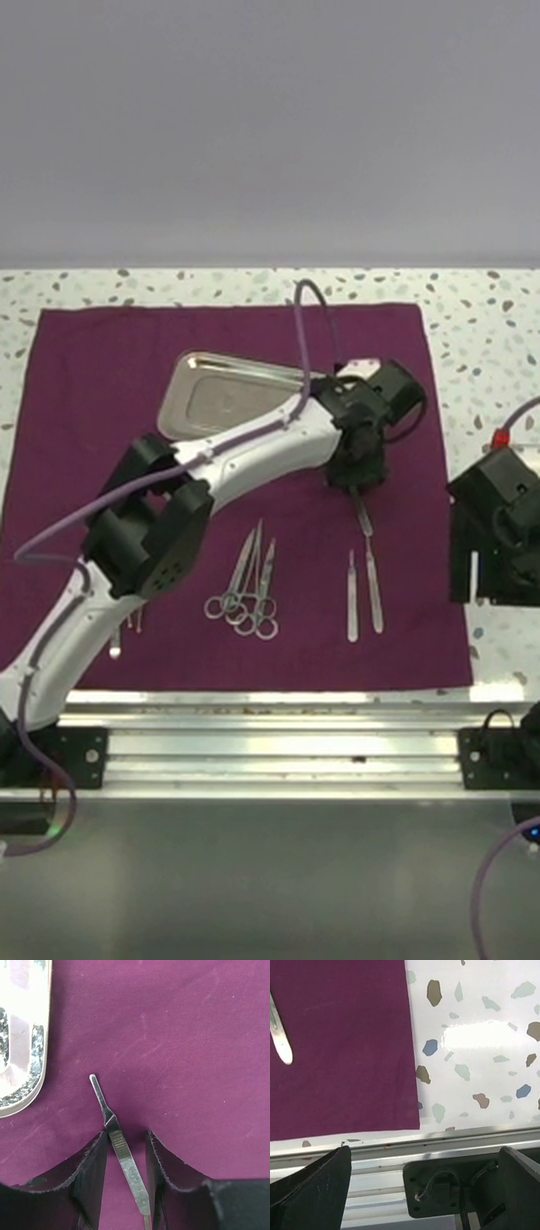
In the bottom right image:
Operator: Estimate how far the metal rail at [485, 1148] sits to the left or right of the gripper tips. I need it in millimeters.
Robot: 61 to the right
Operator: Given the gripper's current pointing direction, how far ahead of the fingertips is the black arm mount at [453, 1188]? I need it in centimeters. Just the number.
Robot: 7.7
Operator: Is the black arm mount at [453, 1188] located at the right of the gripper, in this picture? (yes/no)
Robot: yes
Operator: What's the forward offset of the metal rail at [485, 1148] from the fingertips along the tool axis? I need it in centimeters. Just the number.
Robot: 10.3
